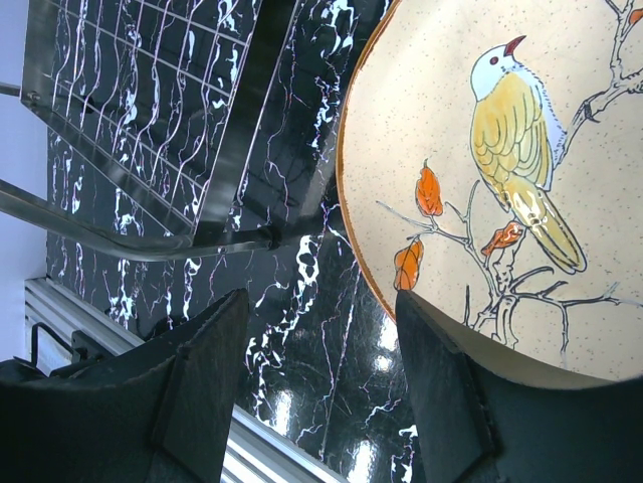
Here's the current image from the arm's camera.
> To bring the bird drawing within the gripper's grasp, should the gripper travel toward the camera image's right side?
Yes.
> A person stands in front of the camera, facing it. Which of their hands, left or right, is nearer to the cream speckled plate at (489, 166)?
Left.
